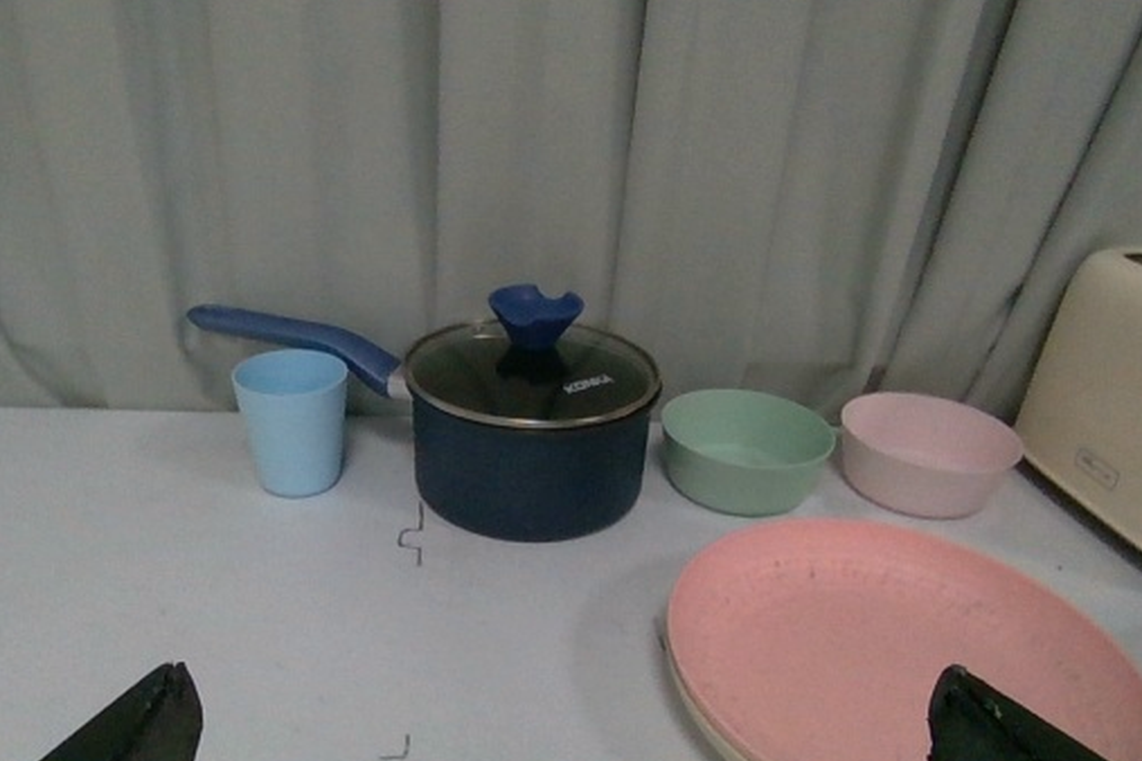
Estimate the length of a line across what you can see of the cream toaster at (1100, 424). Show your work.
Physical span: about 18.1 cm
Edges: (1100, 253), (1100, 521)
Span in the image = 521 - 253 = 268 px
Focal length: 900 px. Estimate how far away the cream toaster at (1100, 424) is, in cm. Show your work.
Distance from the camera = focal length * physical span / span in the image = 900 * 18.1 / 268 = 60.8 cm
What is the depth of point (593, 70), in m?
0.56
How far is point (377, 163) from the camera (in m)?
0.59
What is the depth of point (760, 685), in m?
0.45
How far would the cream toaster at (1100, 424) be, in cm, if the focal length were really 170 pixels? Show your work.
Distance from the camera = focal length * physical span / span in the image = 170 * 18.1 / 268 = 11.5 cm
